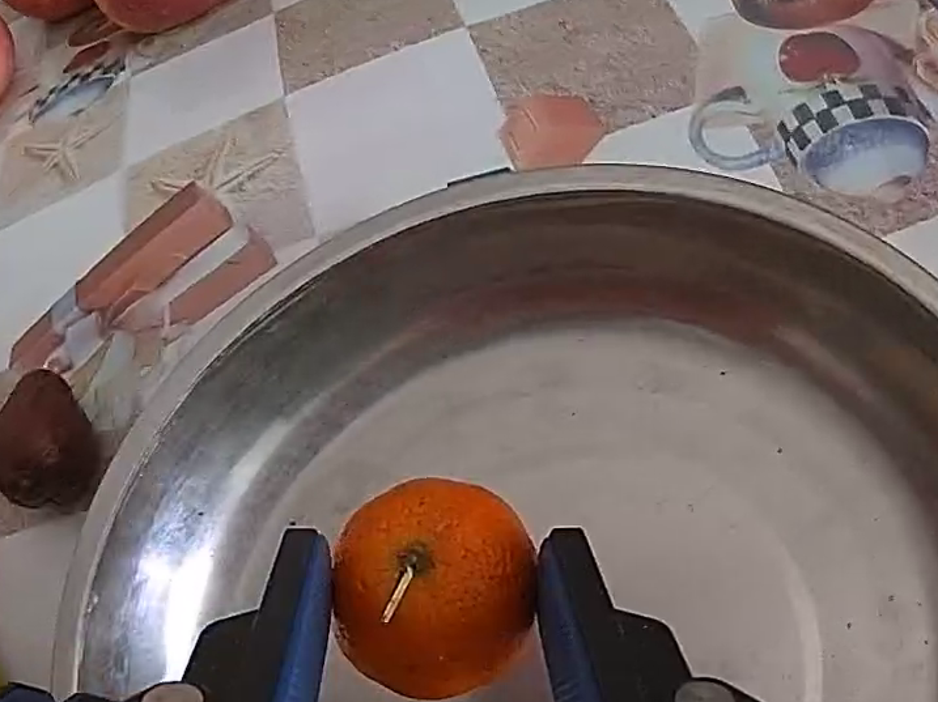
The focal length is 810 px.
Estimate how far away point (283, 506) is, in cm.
21.0
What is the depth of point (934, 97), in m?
0.207
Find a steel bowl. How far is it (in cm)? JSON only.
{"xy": [820, 494], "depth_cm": 17.4}
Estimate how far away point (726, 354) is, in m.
0.193
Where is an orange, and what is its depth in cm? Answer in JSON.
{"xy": [434, 586], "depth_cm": 12.2}
